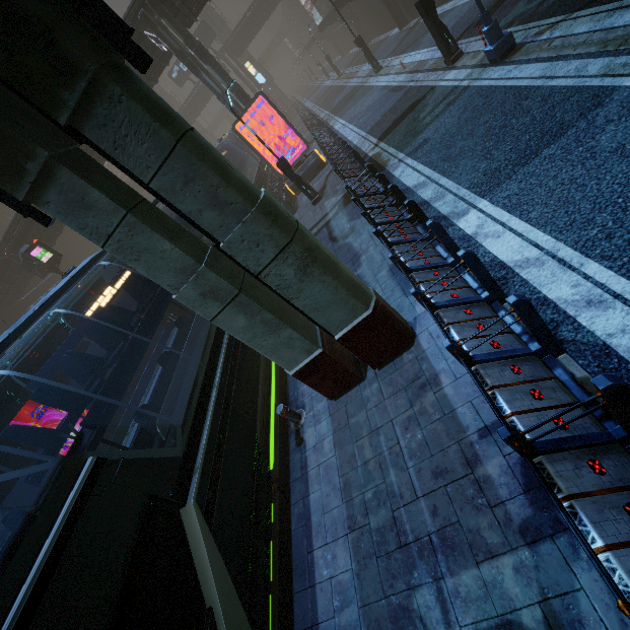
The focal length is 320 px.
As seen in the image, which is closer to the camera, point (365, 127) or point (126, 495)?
point (126, 495)

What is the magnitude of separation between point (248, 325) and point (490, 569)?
14.1ft

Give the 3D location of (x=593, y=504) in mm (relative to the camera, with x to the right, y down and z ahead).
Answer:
(2267, 1541, 2643)

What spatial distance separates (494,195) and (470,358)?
4433mm

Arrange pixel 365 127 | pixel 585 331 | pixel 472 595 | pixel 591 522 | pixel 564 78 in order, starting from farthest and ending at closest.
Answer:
pixel 365 127
pixel 564 78
pixel 585 331
pixel 472 595
pixel 591 522

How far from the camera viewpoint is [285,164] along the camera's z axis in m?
14.2

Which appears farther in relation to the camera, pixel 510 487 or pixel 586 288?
pixel 586 288

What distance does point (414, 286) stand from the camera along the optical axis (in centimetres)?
527

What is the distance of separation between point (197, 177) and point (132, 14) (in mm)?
22162

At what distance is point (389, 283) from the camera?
755cm

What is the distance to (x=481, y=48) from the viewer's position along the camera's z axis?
1169 centimetres

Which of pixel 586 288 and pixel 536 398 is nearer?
pixel 536 398

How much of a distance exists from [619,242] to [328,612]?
6.27 meters

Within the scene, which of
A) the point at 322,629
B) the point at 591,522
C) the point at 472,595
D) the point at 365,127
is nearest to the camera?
the point at 591,522

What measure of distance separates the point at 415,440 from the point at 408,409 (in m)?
0.53

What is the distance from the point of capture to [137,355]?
21.1 ft

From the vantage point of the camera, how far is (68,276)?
7043 millimetres

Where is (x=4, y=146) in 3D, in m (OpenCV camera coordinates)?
(-3.45, -1.87, 3.60)

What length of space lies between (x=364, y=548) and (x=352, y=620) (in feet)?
2.49

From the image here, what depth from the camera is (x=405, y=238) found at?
6.94m

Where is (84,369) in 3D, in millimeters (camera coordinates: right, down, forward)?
(-4731, 1123, 6680)

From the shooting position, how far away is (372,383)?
611 cm

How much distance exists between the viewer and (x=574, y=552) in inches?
120
